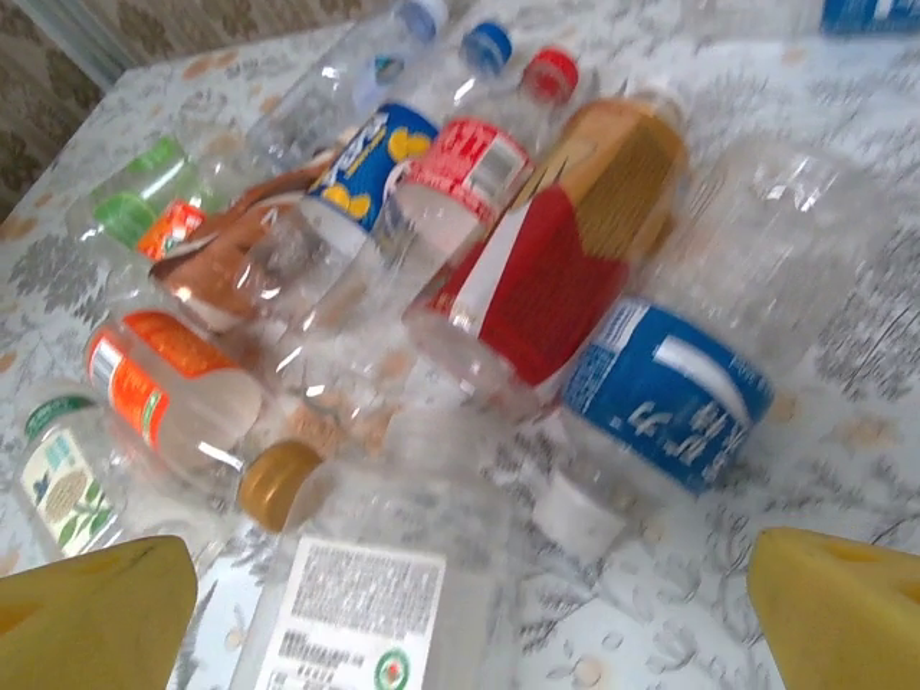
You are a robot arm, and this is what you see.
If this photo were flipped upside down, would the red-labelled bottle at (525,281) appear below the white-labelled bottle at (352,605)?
Yes.
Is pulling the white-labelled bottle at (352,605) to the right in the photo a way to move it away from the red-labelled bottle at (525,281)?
No.
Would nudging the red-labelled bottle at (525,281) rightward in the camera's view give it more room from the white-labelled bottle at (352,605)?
Yes.
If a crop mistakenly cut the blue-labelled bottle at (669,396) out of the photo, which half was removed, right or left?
Right.
